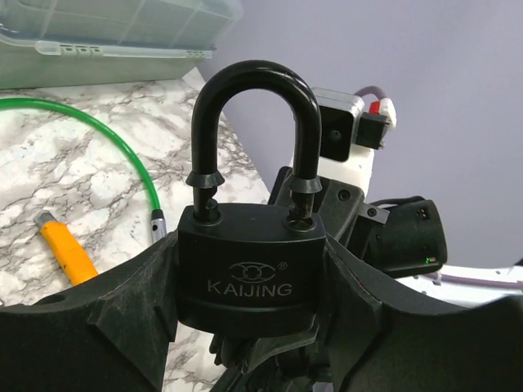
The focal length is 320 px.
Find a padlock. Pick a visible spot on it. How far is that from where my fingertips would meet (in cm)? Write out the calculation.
Where the fingertips would meet: pixel (249, 240), depth ~ 14.9 cm
Padlock: pixel (251, 257), depth ~ 11.1 cm
Forward = object depth - fingertip depth = 11.1 - 14.9 = -3.8 cm
Right of the fingertips ~ 0.2 cm
Down from the fingertips ~ 0.1 cm
Straight-line distance = sqrt(forward**2 + right**2 + down**2) = sqrt((-3.8)**2 + 0.2**2 + 0.1**2) = 3.8 cm
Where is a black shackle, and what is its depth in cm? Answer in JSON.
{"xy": [240, 77], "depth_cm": 9.4}
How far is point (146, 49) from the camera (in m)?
0.489
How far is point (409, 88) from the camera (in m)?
0.626
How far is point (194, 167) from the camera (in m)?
0.106
